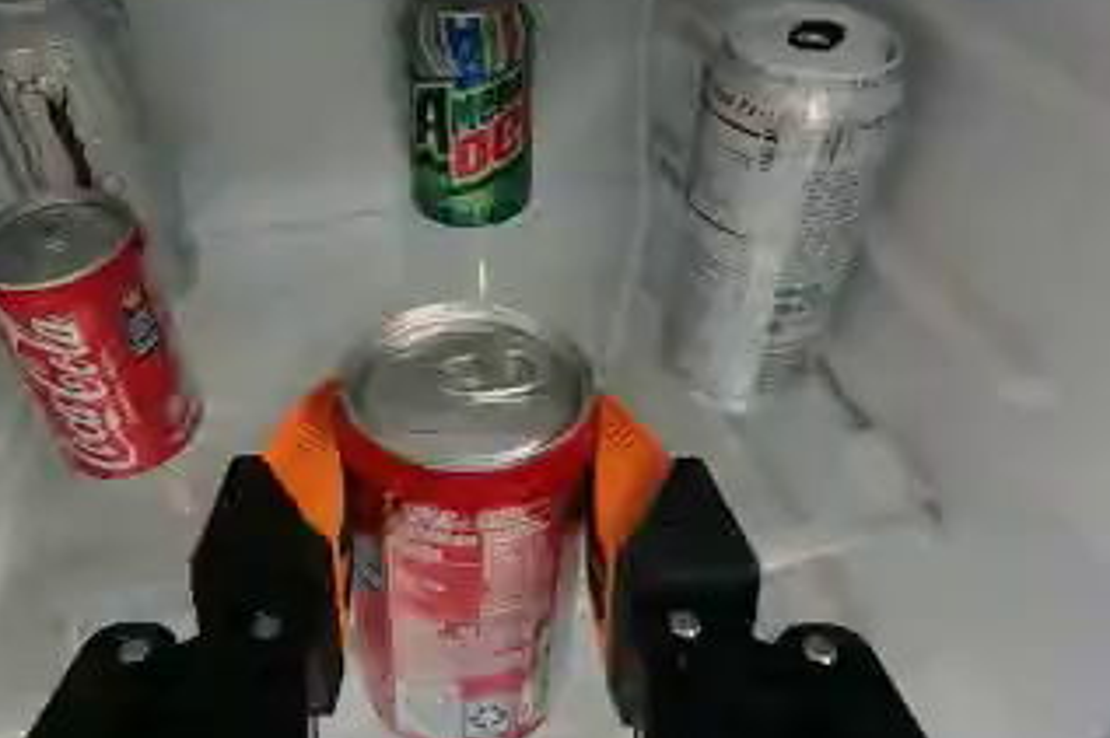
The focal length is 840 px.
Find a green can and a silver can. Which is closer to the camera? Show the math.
Green can: pixel (470, 96), depth ≈ 42.0 cm
Silver can: pixel (43, 82), depth ≈ 32.8 cm
Comparison: 32.8 < 42.0
Answer: silver can
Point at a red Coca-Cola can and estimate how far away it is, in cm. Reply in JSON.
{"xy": [89, 341], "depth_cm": 29.2}
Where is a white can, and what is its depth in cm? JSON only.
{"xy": [782, 208], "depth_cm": 29.2}
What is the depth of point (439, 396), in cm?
17.0
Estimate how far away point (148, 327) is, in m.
0.306
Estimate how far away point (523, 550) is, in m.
0.169
